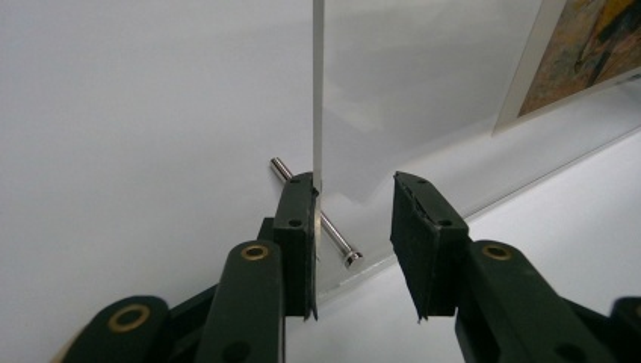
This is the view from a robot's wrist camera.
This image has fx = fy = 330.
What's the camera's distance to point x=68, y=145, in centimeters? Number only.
15
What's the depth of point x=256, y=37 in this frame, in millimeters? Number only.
222
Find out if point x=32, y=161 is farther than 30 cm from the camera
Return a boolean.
False
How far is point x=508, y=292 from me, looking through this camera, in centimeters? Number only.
6
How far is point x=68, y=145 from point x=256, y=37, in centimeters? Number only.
13
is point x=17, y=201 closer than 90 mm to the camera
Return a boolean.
False
